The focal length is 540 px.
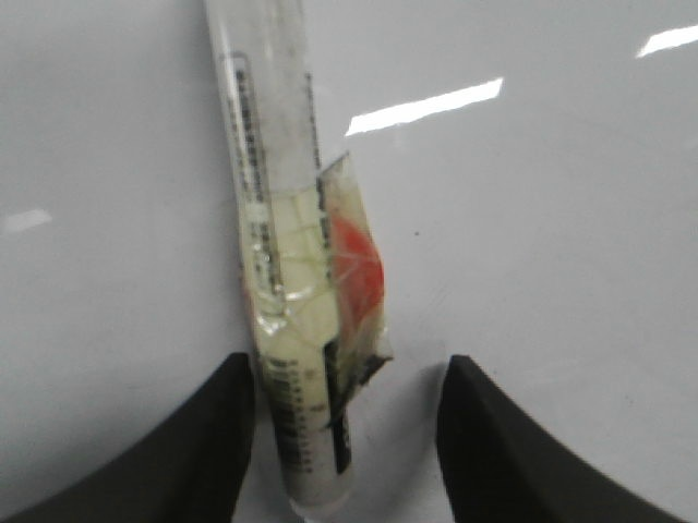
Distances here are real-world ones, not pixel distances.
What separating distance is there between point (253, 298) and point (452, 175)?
5.3 cm

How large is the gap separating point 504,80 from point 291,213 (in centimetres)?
5.9

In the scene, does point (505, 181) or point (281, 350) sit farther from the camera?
point (505, 181)

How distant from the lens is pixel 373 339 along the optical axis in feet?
0.38

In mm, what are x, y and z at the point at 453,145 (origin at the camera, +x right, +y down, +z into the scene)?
(23, -21, 120)

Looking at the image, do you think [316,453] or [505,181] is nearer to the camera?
[316,453]

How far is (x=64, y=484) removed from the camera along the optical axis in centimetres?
12.4

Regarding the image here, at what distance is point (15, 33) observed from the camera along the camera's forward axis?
0.343 feet

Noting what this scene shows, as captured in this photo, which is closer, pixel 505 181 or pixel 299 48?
pixel 299 48

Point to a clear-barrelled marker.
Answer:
[274, 218]

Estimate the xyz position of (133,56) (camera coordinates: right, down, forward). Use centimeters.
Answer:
(-4.3, -3.7, 10.8)

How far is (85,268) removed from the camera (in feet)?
0.38

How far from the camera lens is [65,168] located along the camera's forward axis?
4.36 inches

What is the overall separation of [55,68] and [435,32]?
77 mm

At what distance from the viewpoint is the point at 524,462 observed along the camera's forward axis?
2.96 inches

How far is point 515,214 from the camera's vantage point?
0.12 meters

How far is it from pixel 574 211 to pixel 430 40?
0.05 metres

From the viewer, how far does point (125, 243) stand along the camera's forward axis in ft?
0.38
